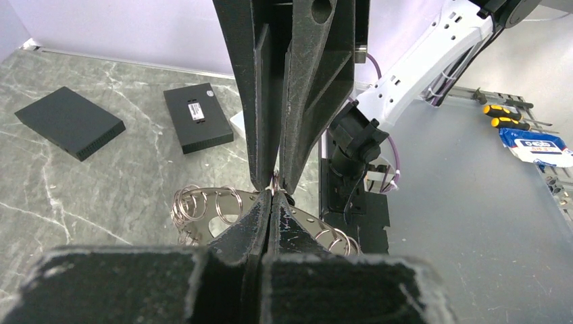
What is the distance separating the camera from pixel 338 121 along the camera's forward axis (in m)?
0.475

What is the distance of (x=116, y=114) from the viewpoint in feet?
1.929

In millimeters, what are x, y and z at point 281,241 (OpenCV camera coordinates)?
(-1, 22, 84)

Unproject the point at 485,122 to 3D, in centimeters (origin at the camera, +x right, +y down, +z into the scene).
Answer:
(50.4, -10.4, 72.9)

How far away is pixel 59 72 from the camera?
63.6 centimetres

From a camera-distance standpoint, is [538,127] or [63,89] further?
[538,127]

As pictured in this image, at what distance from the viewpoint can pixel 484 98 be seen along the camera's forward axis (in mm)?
774

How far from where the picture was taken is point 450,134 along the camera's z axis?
0.683m

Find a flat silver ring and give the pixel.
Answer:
(218, 208)

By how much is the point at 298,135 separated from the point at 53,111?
0.607 m

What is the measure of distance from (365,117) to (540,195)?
0.469 metres

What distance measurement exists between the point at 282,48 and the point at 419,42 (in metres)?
0.343

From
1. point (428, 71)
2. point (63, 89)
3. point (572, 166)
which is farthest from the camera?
point (572, 166)

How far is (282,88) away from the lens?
147 mm

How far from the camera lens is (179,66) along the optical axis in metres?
0.747

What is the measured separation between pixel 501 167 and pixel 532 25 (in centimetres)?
36.0

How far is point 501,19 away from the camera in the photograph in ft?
1.205

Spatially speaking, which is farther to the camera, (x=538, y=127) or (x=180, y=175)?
(x=538, y=127)
